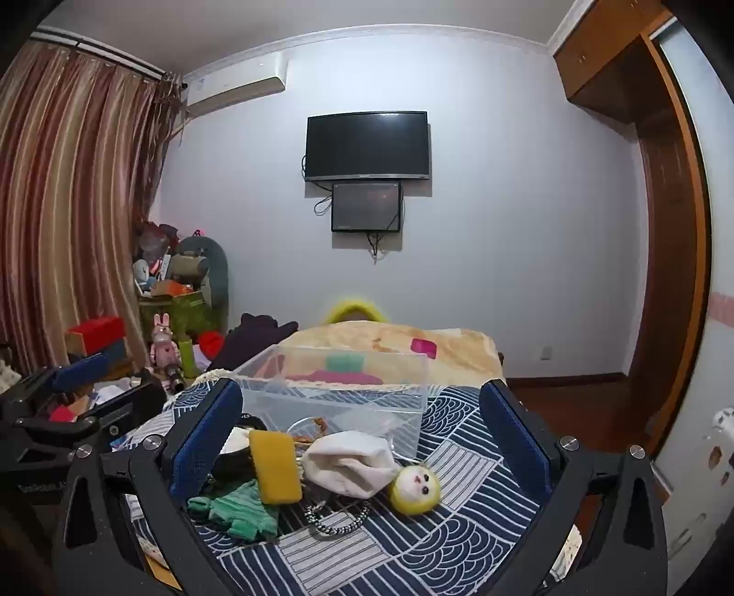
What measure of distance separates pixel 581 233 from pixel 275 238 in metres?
2.004

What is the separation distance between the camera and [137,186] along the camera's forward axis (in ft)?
4.955

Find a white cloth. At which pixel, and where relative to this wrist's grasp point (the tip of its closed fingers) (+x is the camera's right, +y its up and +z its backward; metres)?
[348, 463], offset (-0.010, -0.100, -0.088)

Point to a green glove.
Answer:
(239, 509)

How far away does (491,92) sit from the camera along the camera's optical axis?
129.9 centimetres

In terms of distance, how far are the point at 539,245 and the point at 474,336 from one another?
3.310 feet

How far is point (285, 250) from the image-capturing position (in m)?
1.729

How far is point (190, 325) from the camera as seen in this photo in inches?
59.96

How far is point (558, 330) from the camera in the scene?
154.7 cm

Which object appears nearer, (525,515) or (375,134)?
(525,515)

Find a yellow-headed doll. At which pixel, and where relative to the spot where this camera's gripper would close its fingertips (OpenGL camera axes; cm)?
(415,488), offset (4.8, -12.2, -7.4)

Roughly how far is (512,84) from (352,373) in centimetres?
205.1

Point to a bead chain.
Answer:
(337, 520)

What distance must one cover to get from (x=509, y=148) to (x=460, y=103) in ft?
1.368

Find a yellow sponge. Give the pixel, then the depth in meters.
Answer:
[275,468], 0.197 meters

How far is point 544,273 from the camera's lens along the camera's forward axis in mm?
1494

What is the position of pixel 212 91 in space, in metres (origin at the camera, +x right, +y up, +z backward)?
(-1.077, 1.571, -1.432)

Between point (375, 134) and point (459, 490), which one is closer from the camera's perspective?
point (459, 490)

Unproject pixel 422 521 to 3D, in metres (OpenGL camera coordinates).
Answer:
(0.057, -0.194, -0.194)

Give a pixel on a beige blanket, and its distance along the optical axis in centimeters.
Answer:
[391, 338], 90.1 centimeters

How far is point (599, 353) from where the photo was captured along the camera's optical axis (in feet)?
4.963

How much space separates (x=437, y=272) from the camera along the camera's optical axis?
5.282 feet

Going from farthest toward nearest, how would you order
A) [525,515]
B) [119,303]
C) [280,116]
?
[280,116] → [119,303] → [525,515]
